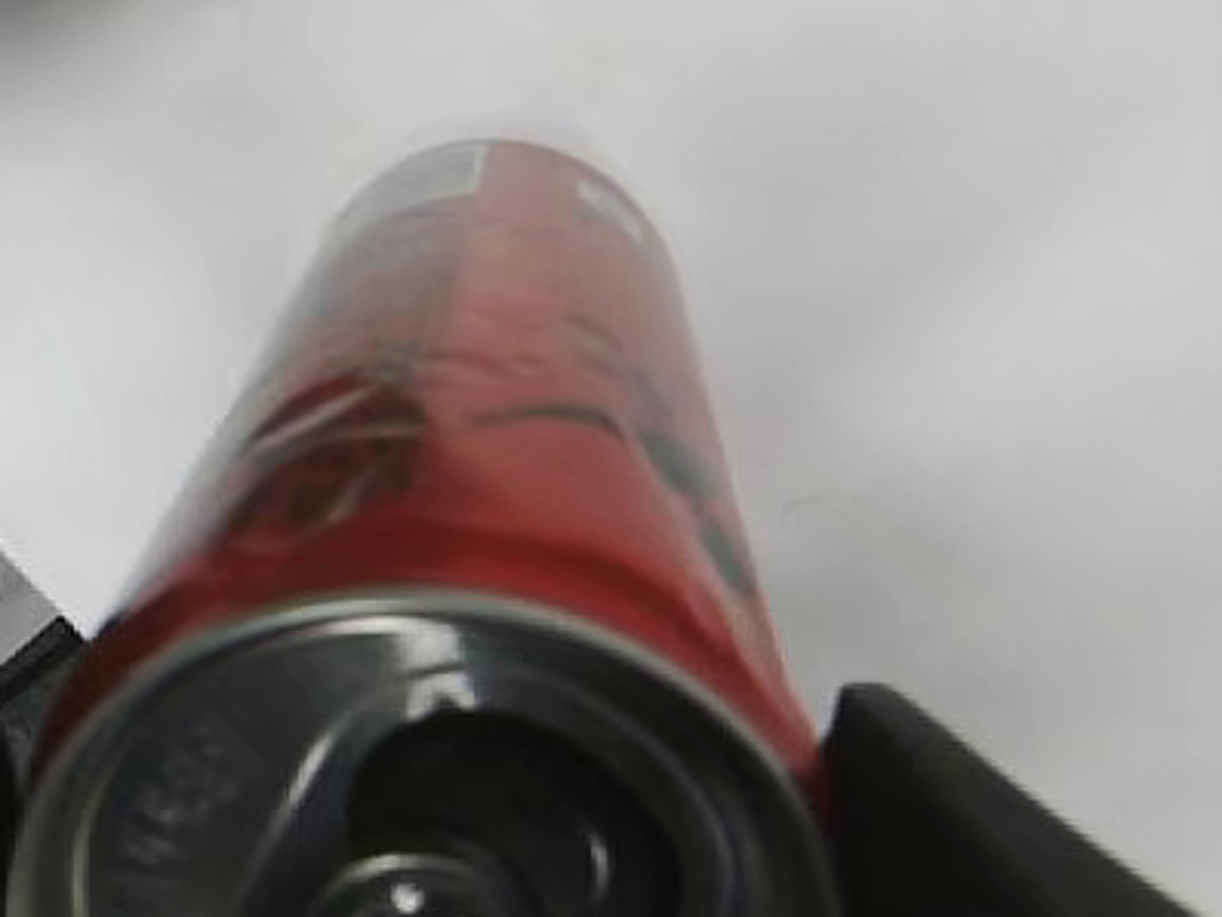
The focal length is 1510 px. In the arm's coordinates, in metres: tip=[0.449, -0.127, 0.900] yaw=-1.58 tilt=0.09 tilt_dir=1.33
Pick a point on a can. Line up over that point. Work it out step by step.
Can: at (490, 490)
Spot straight below the gripper: (417, 823)
Offset right in the image ≈ 0.005 m
Offset up in the image ≈ 0.032 m
Image right, in the arm's axes = (cos(yaw), sin(yaw)) = (cos(-1.58), sin(-1.58)) = (-0.009, -1.000)
Image up, in the arm's axes = (-sin(yaw), cos(yaw)) = (1.000, -0.009)
Move = offset right * image right + offset up * image up = 0.005 * (-0.009, -1.000) + 0.032 * (1.000, -0.009) = (0.032, -0.005) m
New position = tip + move = (0.449, -0.127) + (0.032, -0.005) = (0.481, -0.132) m
Distance to move = sqrt(0.032^2 + (-0.005)^2) = 0.032 m
Lined up before moving (within 0.02 m)? 0.032 >= 0.02, so no
